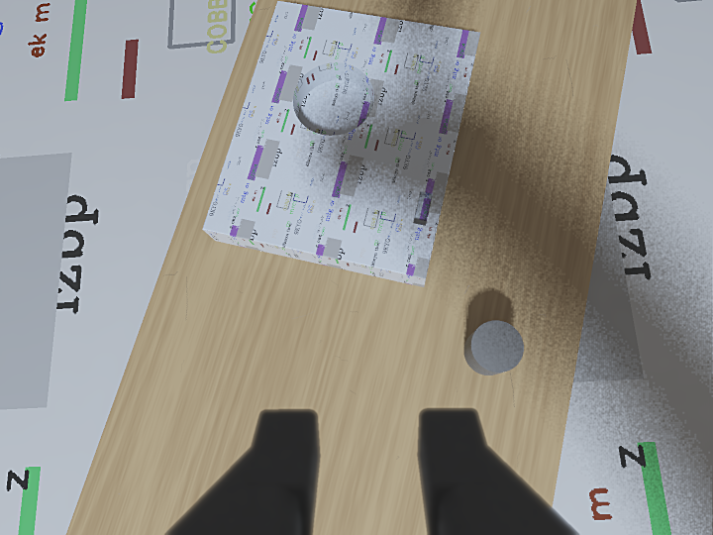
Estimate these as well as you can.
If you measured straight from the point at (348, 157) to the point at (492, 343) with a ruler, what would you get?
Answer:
about 14 centimeters
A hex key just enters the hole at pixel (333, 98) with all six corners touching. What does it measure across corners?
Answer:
about 5 centimeters
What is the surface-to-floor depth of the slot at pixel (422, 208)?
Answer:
about 1 centimeter
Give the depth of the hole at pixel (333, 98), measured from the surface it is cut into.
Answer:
about 2 centimeters
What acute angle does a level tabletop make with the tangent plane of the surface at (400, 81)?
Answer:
about 0 degrees
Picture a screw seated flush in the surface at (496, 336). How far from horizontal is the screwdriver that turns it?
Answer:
about 90 degrees
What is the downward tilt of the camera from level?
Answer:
about 75 degrees
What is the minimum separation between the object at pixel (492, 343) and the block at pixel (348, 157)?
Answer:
about 4 centimeters
